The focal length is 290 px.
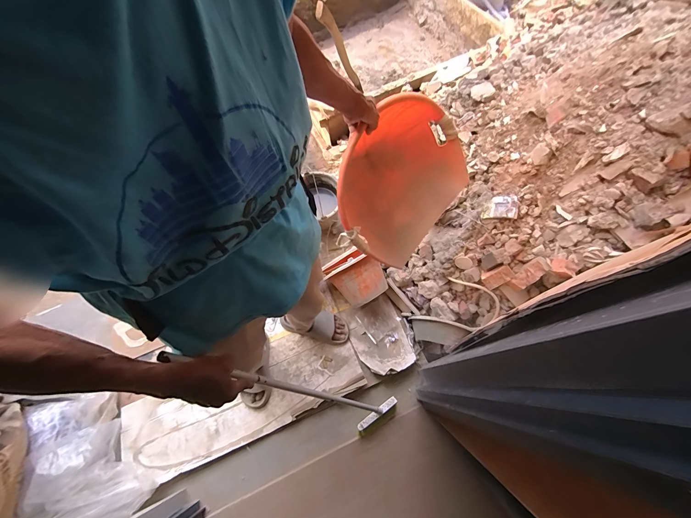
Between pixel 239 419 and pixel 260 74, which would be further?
pixel 239 419

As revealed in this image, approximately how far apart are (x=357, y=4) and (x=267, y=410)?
98.34 inches

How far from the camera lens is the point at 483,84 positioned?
1.147 m

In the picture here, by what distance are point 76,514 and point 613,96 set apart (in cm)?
202.6

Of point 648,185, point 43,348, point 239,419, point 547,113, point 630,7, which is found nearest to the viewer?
point 43,348

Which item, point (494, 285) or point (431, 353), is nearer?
point (494, 285)

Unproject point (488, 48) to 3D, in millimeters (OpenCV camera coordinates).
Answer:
(728, -1072, 1480)

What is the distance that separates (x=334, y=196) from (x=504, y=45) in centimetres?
114.0

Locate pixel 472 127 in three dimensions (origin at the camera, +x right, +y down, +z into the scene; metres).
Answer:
(0.495, -0.515, 1.134)

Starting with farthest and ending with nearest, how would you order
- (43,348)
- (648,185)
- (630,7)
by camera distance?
1. (630,7)
2. (648,185)
3. (43,348)

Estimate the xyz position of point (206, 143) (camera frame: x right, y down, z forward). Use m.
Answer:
(-0.101, -0.084, 0.211)

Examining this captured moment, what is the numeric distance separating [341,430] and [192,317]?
2.654 feet

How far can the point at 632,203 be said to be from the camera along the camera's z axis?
854 mm

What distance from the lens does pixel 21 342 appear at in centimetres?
30.7

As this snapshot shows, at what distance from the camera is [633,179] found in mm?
843

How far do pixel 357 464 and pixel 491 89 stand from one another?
1428mm

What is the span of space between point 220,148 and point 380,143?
29.16 inches

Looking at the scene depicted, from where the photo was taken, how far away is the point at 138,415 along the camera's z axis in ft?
3.615

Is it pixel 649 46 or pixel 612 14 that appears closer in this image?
pixel 649 46

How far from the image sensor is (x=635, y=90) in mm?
838

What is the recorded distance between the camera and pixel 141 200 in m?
0.207

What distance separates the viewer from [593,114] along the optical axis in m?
0.899

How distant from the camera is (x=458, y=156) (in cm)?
88.2
